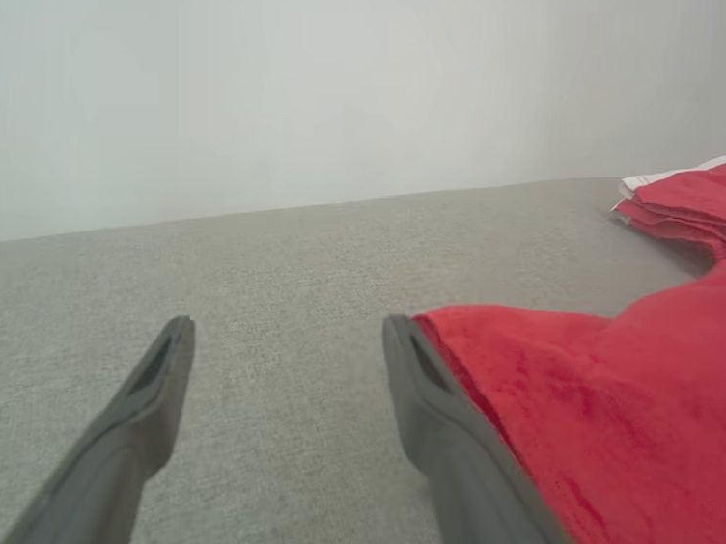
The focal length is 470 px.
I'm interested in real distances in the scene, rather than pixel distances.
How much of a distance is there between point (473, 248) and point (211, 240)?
0.673 ft

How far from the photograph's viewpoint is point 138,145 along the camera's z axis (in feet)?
1.686

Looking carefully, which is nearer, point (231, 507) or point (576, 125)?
point (231, 507)

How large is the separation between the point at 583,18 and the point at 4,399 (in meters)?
0.801

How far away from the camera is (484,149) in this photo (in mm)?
733

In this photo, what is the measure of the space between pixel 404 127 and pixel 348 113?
0.085m

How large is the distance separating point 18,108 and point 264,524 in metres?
0.498

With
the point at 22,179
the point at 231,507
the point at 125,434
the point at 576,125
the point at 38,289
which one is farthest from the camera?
the point at 576,125

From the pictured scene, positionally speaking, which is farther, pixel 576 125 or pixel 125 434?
pixel 576 125

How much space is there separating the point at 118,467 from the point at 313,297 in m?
0.236

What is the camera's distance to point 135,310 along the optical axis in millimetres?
268

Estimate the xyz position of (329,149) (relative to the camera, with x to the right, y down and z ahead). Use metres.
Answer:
(-0.045, -0.158, 0.625)

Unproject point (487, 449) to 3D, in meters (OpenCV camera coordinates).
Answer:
(0.020, 0.029, 0.077)

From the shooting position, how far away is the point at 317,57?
569 mm

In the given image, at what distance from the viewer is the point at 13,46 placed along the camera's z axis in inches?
16.62

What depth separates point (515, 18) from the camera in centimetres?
66.2

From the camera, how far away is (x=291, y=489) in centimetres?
18.2

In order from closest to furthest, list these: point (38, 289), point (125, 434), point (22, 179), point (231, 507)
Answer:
point (125, 434) < point (231, 507) < point (38, 289) < point (22, 179)

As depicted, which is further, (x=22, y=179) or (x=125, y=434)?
(x=22, y=179)

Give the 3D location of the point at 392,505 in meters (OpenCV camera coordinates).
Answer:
(0.012, 0.095, 0.185)

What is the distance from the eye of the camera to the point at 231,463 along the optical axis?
18.7 cm

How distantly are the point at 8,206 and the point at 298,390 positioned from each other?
45.8 centimetres

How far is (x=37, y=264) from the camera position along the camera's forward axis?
1.025 ft
